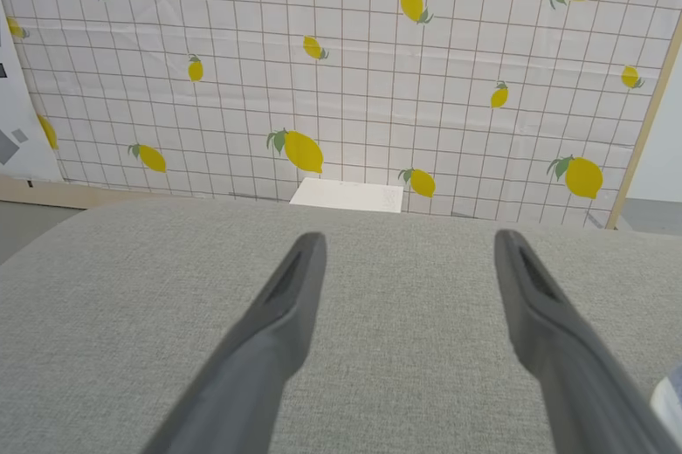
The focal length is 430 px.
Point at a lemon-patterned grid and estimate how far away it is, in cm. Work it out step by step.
Position in the image: (356, 76)
Edge pixels: (15, 40), (653, 91)
Span in pixels = √((653 - 15)² + (91 - 40)²) = 640 px
Real span ≈ 123.6 cm
Depth = focal length · real span / span in pixels = 430 · 123.6 / 640 = 83.0 cm
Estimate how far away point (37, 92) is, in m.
0.871
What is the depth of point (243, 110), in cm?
85.6
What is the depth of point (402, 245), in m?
0.351
